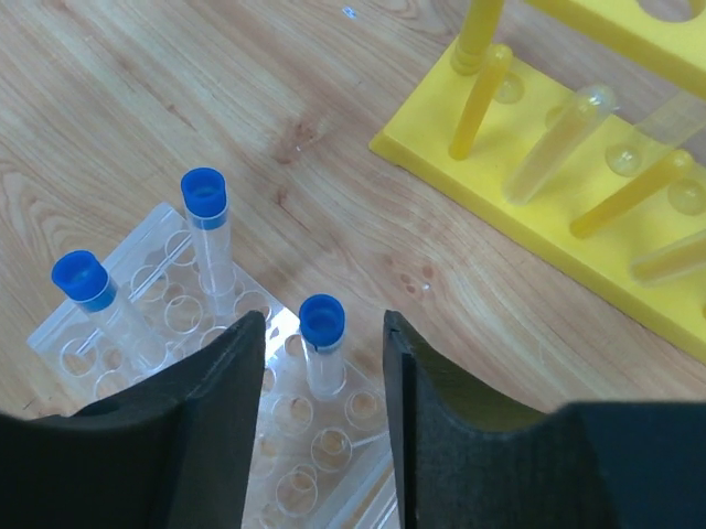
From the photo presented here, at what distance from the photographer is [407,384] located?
95 mm

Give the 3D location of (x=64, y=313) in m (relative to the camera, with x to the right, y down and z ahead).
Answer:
(-0.132, 0.022, 0.213)

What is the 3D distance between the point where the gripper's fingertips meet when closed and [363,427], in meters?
0.07

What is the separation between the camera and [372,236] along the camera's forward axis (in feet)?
0.73

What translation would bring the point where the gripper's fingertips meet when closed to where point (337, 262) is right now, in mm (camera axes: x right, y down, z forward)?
(2, -19, 71)

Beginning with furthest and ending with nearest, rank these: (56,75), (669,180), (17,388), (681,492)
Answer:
(56,75) > (17,388) > (669,180) > (681,492)

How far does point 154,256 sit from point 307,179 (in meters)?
0.08

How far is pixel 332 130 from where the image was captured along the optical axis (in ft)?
0.78

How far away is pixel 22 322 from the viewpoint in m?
0.21

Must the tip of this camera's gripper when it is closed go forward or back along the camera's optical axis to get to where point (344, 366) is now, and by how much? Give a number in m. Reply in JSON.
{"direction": "forward", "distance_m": 0.058}

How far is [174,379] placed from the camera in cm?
9.0

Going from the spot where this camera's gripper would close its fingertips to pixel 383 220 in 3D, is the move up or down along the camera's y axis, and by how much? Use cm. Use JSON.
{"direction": "up", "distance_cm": 3.9}

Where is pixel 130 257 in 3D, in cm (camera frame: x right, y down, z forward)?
(-9.9, -0.3, 20.9)

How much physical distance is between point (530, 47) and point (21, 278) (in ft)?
0.91

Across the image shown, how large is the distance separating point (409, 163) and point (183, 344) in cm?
13.2

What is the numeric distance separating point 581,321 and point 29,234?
261mm

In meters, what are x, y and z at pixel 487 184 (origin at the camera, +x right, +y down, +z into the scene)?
(0.060, -0.036, 0.214)

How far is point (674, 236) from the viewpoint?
210 mm

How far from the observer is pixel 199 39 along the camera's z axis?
0.818 ft

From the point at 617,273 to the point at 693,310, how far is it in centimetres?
3.4

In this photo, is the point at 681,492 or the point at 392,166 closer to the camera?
the point at 681,492

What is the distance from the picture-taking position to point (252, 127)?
0.777 feet

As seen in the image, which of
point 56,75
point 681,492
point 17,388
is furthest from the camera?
point 56,75

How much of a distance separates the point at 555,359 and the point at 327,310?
0.13 metres

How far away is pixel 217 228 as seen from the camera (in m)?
0.15

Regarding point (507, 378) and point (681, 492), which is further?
point (507, 378)
